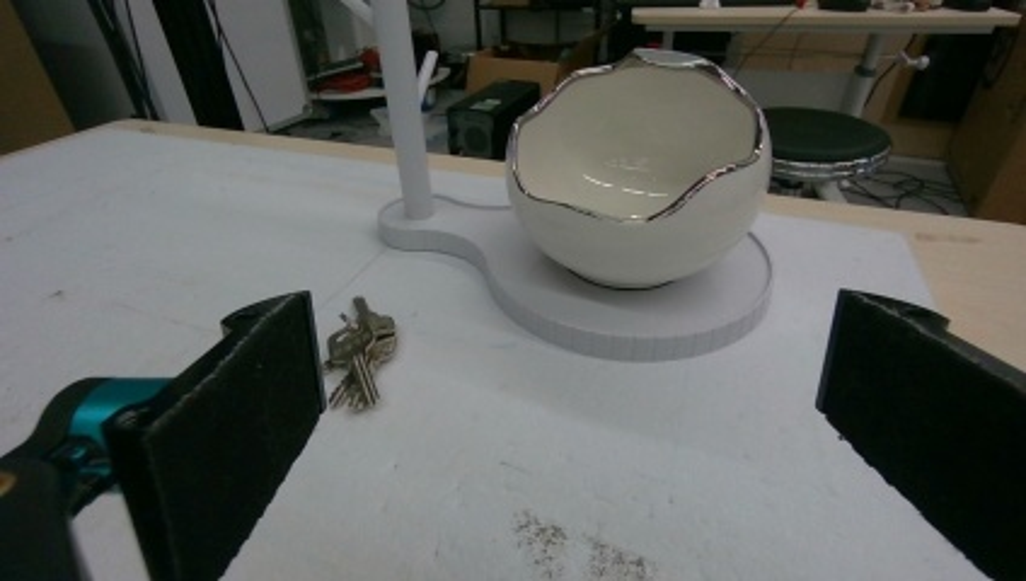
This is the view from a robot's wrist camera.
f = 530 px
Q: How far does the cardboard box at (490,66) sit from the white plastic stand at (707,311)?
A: 260.8 centimeters
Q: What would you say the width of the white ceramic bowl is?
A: 12.8 centimeters
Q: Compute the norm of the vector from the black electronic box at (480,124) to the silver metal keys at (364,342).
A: 146.0 centimeters
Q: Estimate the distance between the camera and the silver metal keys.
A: 26.0 centimeters
